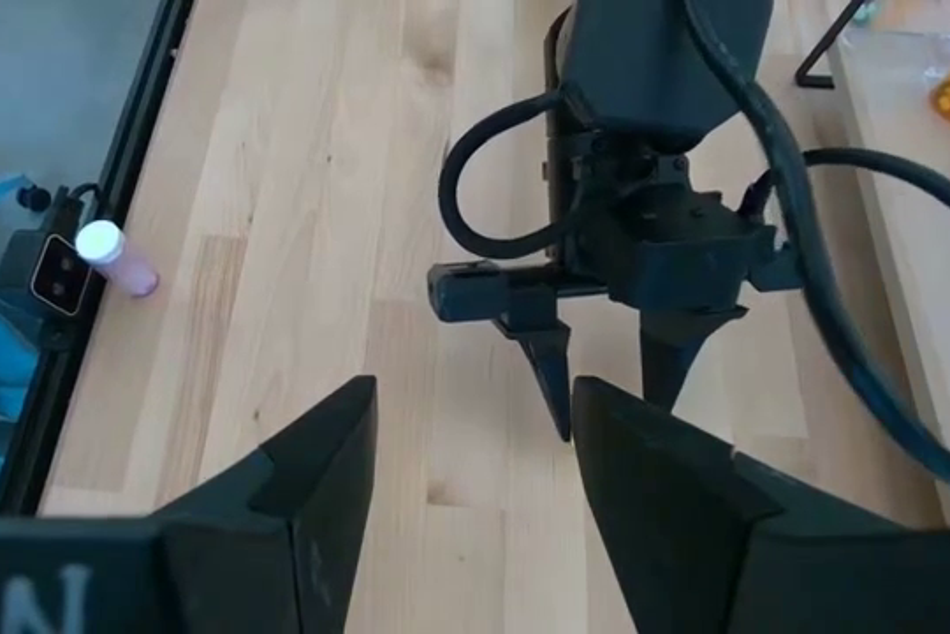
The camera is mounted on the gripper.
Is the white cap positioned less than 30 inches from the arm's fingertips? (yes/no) Yes.
